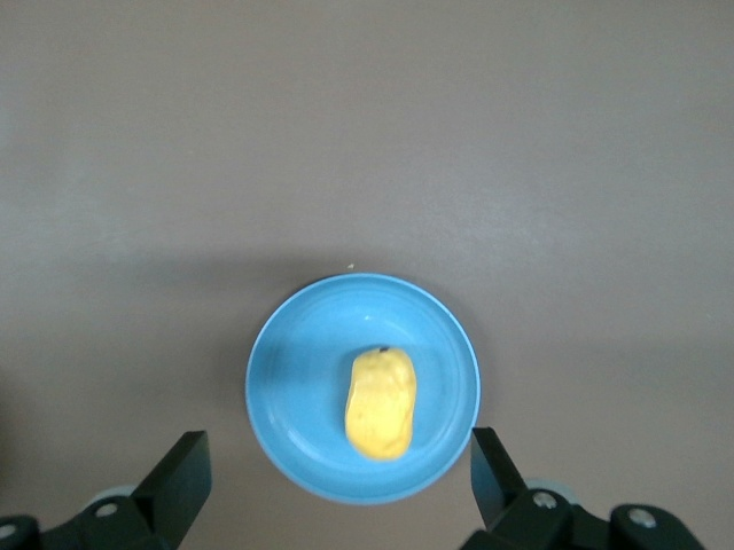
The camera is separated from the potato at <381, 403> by 339 millimetres.
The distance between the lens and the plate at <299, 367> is 392 millimetres.
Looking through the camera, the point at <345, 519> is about 400 millimetres away.
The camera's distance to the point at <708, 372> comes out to 381 millimetres.
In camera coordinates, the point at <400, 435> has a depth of 342 millimetres.
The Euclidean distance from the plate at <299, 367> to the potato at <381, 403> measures 90 millimetres.
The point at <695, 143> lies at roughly 373 millimetres from the camera.
